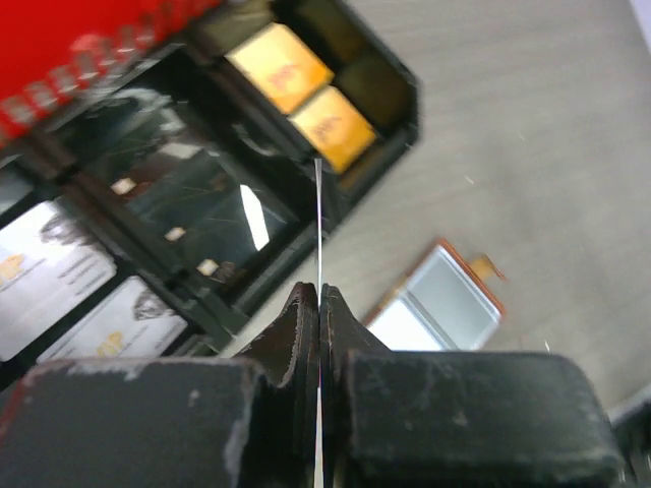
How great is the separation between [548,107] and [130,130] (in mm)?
457

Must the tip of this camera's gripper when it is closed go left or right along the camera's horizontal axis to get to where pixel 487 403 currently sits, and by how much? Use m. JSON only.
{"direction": "right", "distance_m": 0.016}

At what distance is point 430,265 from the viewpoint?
383 mm

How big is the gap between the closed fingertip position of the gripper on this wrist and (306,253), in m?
0.17

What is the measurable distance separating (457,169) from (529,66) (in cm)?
18.2

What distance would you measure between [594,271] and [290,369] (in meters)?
0.49

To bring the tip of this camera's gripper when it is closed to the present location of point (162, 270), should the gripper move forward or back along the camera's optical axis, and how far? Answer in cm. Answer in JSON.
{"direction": "forward", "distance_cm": 9.1}

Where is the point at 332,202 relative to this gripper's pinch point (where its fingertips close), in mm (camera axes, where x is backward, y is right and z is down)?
(-157, 8, -51)

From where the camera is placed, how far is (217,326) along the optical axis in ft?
0.89

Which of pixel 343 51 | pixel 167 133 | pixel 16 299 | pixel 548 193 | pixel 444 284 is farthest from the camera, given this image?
pixel 548 193

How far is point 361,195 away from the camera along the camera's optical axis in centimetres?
33.8

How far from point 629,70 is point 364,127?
16.40 inches

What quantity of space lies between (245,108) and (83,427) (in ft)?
0.89

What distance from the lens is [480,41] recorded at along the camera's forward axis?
0.46m

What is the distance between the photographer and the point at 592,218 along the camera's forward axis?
0.47 m

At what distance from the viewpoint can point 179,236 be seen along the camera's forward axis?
1.009 ft

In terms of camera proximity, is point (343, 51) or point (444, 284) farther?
point (444, 284)

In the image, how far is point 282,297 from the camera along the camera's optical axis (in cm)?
33.9

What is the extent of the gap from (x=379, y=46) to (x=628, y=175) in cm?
38.9

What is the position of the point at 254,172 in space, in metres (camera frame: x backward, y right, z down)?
(-0.335, -0.060, -0.062)

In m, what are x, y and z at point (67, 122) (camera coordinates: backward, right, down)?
(-0.238, -0.156, -0.075)

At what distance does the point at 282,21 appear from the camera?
355 millimetres

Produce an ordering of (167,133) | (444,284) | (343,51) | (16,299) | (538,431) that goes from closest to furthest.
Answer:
(538,431), (16,299), (167,133), (343,51), (444,284)

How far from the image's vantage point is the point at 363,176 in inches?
13.15

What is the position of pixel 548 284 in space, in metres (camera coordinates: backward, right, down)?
(-0.431, 0.241, 0.041)

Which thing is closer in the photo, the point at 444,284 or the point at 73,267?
the point at 73,267

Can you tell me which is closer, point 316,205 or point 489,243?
point 316,205
